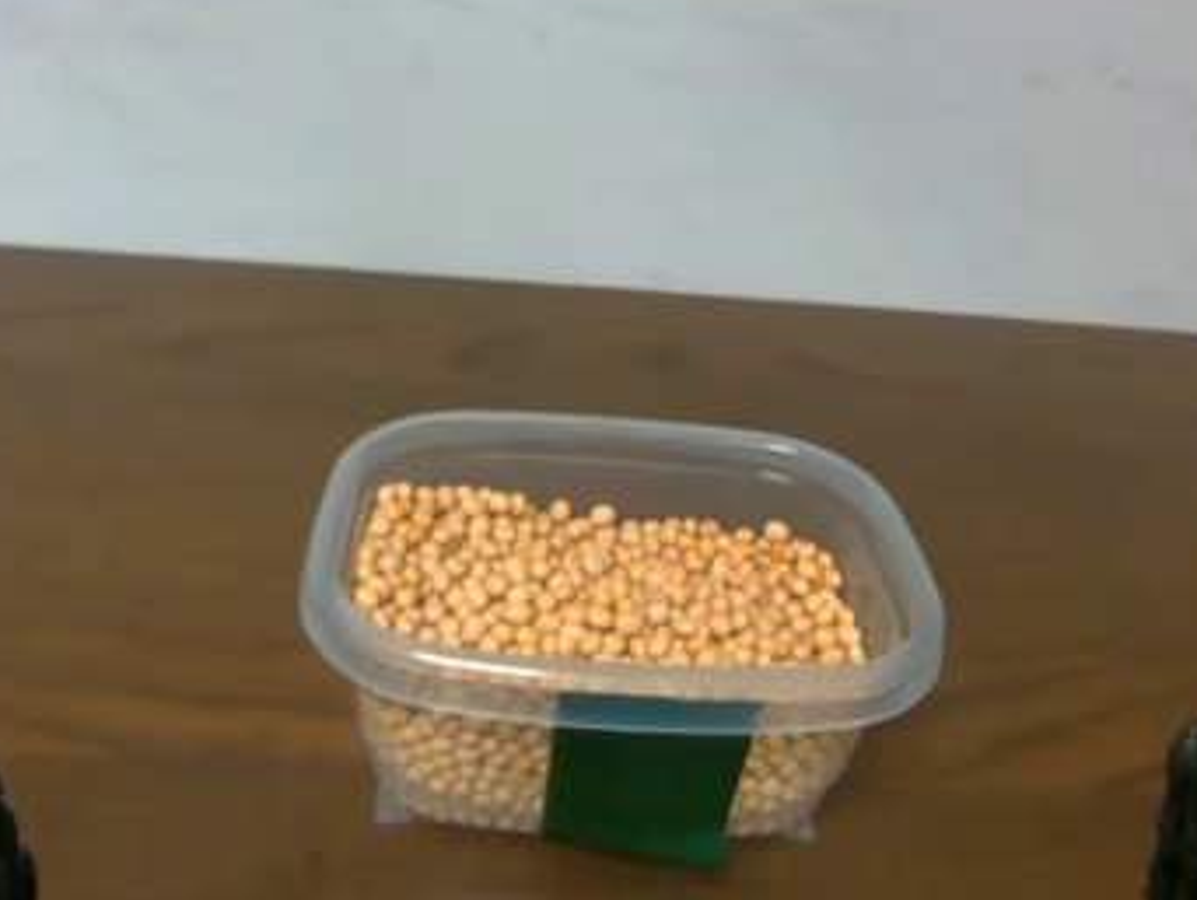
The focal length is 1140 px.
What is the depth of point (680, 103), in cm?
57.6
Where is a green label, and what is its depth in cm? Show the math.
Position in the image: (638, 789)
Edge pixels: (553, 757), (736, 787)
Span in the image = √((736 - 553)² + (787 - 757)²) = 185 px
True span ≈ 4.6 cm
Distance = focal length × true span / span in the image = 1140 × 4.6 / 185 = 28.3 cm
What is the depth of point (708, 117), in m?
0.581
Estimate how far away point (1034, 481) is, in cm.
49.4
